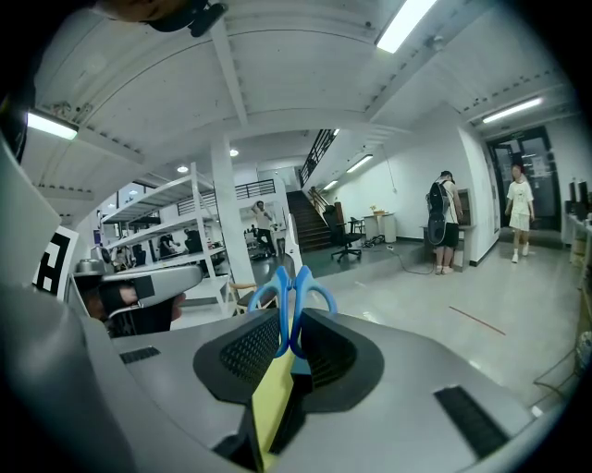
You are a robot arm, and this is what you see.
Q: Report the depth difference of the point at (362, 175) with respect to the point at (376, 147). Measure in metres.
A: 0.88
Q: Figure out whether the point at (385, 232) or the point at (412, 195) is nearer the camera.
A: point at (412, 195)
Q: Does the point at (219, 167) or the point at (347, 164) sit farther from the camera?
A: point at (347, 164)
